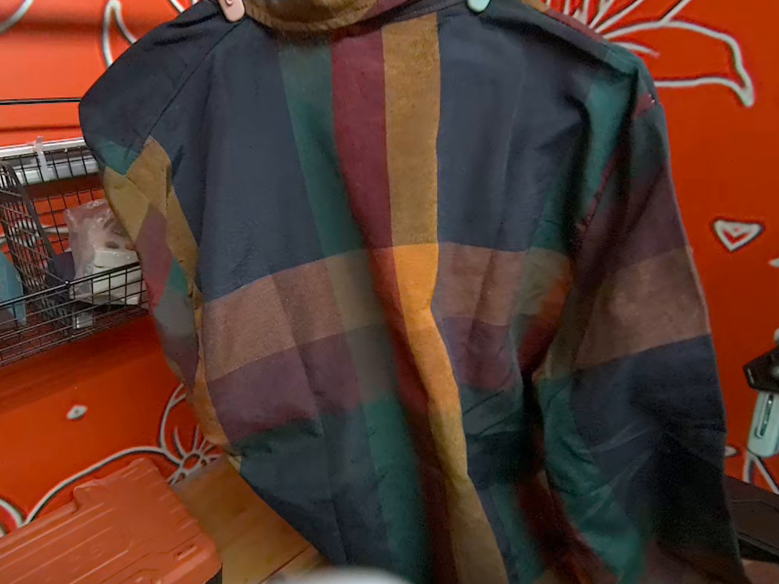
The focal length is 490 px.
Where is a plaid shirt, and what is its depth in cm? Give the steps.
Position in the image: (389, 188)
Endpoints: (167, 356), (686, 241)
Apparent span = sqrt((686 - 167)^2 + (356 - 241)^2) = 532 px
True span: about 34.9 cm
Depth = focal length * true span / apparent span = 490 * 34.9 / 532 = 32.1 cm
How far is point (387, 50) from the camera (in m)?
0.316
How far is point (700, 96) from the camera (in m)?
0.541
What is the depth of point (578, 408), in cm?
34.5
